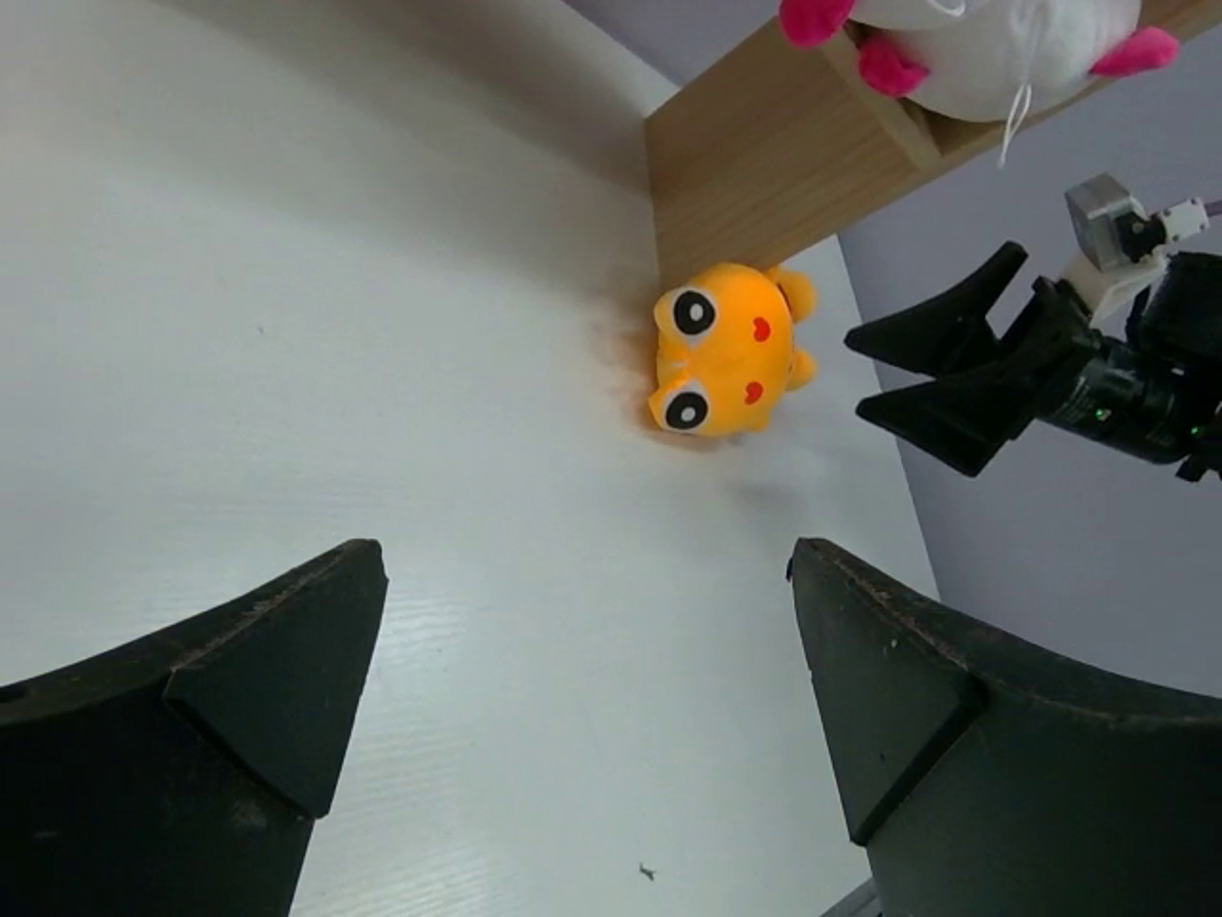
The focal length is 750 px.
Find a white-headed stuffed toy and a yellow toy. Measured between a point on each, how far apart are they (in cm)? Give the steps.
White-headed stuffed toy: pixel (804, 27), depth ≈ 31.1 cm
Yellow toy: pixel (732, 358), depth ≈ 47.5 cm
Gap in the image plane ≈ 11.5 cm
Depth gap = 47.5 − 31.1 = 16.4 cm
Distance = √(gap in the image plane² + depth gap²) = √(11.5² + 16.4²) = 20.0 cm
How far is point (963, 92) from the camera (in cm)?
36.5
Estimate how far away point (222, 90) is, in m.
0.341
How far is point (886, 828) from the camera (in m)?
0.099
